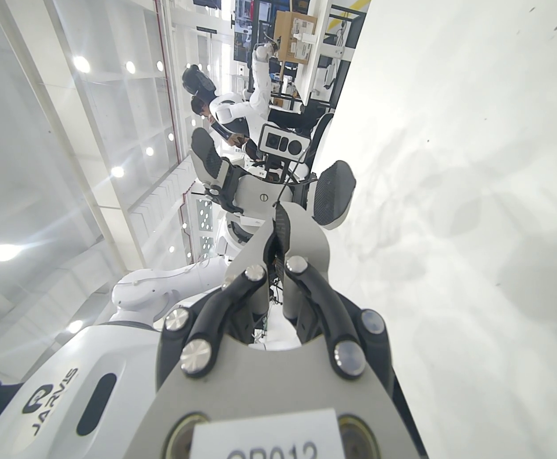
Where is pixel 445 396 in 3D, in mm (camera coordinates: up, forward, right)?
(-132, 162, 132)

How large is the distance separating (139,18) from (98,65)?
1.347 m

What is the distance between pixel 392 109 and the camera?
260 mm

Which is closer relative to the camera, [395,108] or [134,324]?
[395,108]

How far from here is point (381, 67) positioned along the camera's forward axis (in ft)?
0.962

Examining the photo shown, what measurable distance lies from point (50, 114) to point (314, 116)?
3.406 metres

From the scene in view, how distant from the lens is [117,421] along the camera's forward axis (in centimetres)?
29.9

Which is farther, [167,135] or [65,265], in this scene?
[167,135]

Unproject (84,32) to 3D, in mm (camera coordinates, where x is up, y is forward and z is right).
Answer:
(2761, 2607, -2706)

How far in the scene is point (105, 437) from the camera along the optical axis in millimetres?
285

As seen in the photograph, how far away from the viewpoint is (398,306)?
0.218m

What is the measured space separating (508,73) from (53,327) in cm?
463.2

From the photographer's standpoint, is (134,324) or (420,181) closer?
(420,181)

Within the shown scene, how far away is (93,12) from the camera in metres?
2.655

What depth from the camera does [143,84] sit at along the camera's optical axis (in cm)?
376.4

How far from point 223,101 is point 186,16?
4.576 metres

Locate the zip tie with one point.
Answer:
[282, 188]

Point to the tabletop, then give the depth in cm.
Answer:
(458, 174), 16.6 cm

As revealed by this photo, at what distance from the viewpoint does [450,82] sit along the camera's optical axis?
0.179 m
